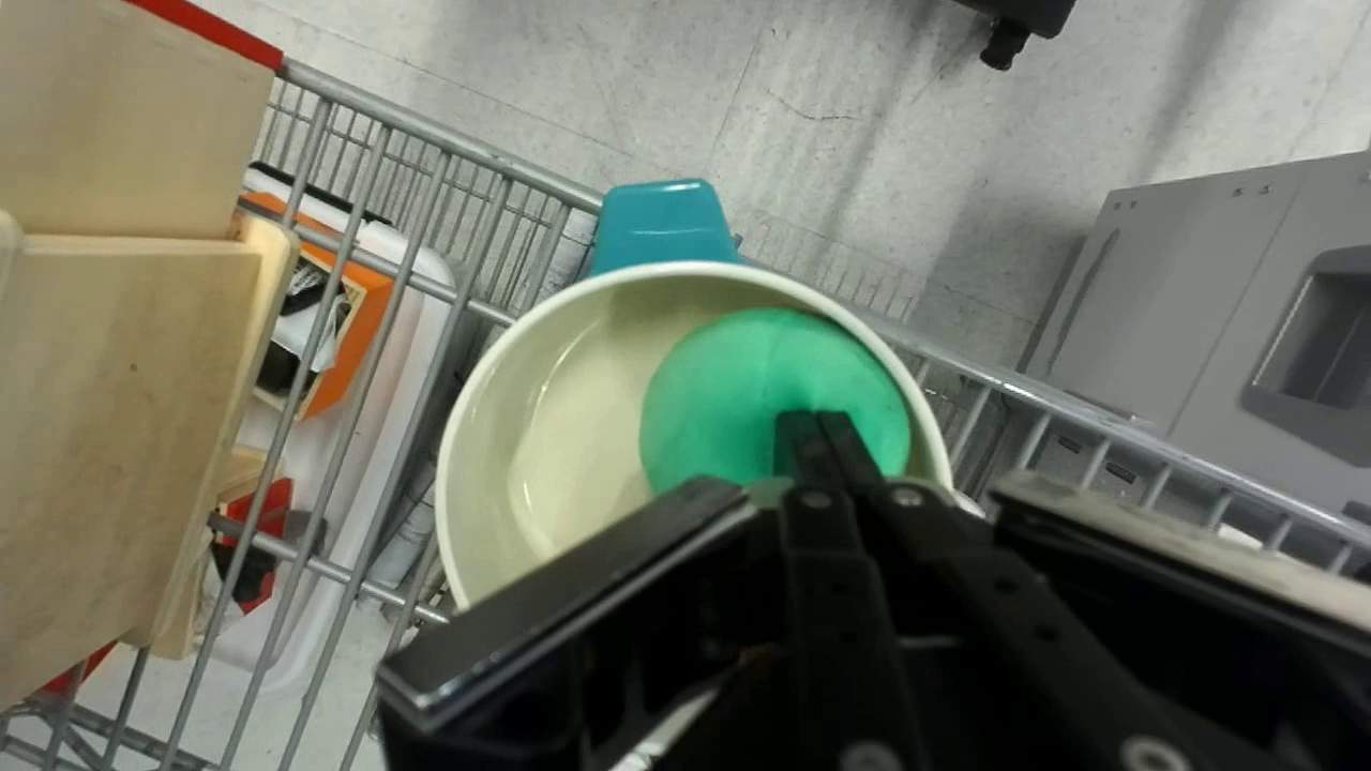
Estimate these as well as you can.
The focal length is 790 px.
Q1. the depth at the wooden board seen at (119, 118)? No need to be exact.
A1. 18 cm

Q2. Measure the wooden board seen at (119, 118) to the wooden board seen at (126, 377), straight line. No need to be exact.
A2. 6 cm

